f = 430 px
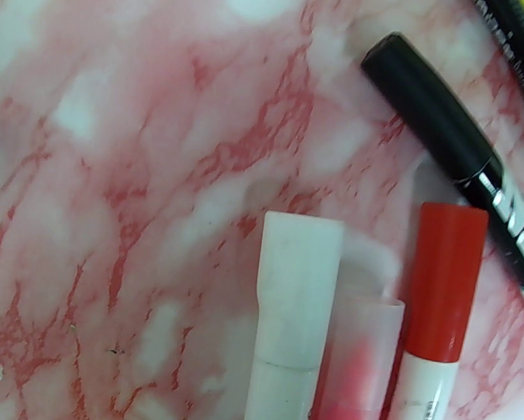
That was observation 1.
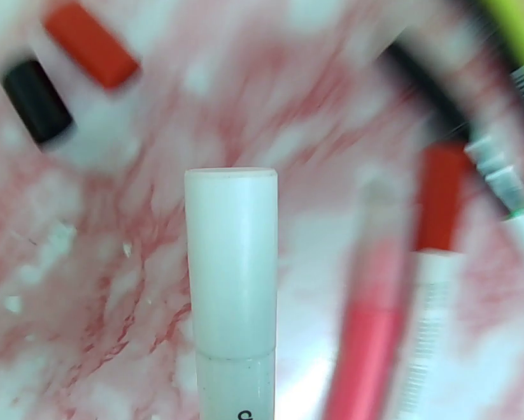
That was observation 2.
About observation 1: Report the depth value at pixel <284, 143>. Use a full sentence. The camera sees pixel <284, 143> at a depth of 9.6 cm.
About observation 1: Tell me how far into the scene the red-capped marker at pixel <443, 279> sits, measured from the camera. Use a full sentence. The red-capped marker at pixel <443, 279> appears at a camera distance of 9.6 cm.
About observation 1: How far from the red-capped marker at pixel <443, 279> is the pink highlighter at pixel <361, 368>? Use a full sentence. The red-capped marker at pixel <443, 279> lies at a distance from the pink highlighter at pixel <361, 368> of about 2.9 cm.
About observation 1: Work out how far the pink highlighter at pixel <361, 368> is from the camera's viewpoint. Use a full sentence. The camera sees the pink highlighter at pixel <361, 368> at a depth of 9.6 cm.
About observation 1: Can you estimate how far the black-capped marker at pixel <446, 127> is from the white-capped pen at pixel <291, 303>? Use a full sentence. The estimated distance from the black-capped marker at pixel <446, 127> to the white-capped pen at pixel <291, 303> is 5.6 cm.
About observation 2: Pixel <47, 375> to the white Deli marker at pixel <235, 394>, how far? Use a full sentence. A straight line from pixel <47, 375> to the white Deli marker at pixel <235, 394> would be 9.7 cm long.
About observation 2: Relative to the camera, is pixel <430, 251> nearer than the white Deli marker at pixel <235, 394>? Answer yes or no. no
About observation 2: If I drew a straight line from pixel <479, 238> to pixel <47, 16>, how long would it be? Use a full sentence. The straight-line distance between pixel <479, 238> and pixel <47, 16> is 18.7 cm.
